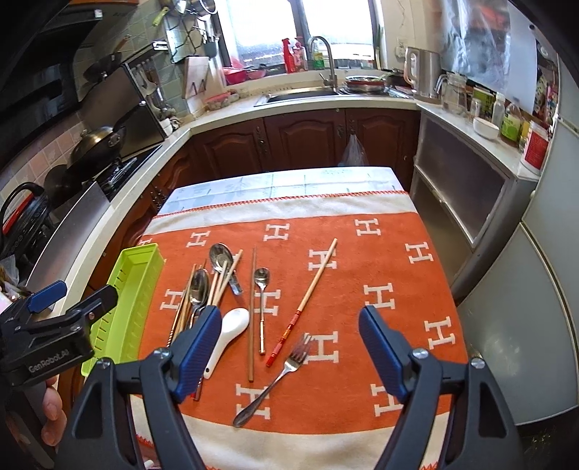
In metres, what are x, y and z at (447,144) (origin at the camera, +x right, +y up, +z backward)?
(0.606, 0.408, -0.626)

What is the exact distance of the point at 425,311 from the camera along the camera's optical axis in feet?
0.896

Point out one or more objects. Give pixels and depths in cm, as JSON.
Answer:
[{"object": "fork", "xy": [278, 376], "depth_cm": 24.9}]

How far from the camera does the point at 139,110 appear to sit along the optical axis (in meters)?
0.637

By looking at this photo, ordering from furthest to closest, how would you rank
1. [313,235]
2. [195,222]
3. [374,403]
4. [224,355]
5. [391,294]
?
[195,222] > [313,235] > [391,294] > [224,355] > [374,403]

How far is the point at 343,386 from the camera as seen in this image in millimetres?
230

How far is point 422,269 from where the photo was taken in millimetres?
321

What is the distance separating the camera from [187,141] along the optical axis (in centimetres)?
83.6

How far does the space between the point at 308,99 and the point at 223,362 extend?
100.1 cm

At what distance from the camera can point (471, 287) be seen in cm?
66.8

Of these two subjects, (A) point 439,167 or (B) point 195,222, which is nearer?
(B) point 195,222

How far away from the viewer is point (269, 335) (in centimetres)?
29.2

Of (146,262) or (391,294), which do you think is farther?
(146,262)

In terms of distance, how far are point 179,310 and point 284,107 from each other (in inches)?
34.00

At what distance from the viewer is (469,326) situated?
61.4 centimetres

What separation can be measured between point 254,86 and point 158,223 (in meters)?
1.155

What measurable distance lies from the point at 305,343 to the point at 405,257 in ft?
0.712

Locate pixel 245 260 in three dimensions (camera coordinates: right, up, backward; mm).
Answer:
(-80, -19, -390)
